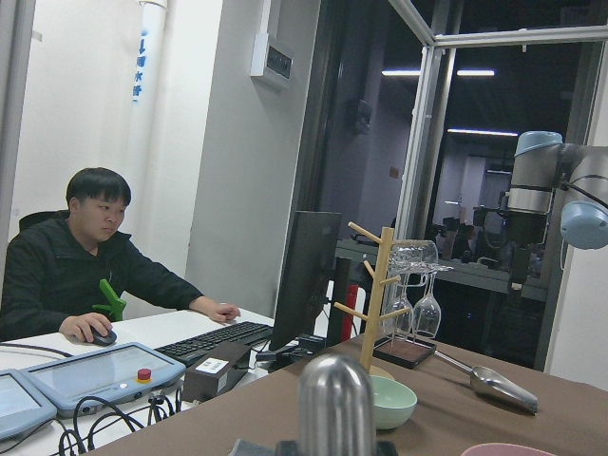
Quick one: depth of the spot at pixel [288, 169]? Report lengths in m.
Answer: It's 3.154 meters away.
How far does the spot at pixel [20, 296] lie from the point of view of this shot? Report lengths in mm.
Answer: 1287 millimeters.
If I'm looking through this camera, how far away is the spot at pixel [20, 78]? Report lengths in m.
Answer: It's about 0.425 meters away.
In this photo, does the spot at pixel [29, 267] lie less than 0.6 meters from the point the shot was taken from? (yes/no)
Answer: No.
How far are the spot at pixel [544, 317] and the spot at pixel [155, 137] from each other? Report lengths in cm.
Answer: About 236.6 centimeters.
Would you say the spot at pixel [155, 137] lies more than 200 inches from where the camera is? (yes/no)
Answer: No.
